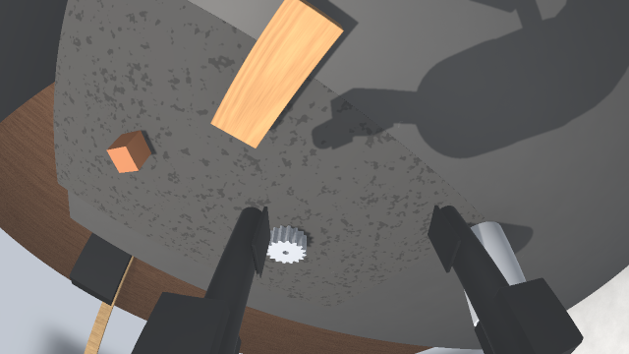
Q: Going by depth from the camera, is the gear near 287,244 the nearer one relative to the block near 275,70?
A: No
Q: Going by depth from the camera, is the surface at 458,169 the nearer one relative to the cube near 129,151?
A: No
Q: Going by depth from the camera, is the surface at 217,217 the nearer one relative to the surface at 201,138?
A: No
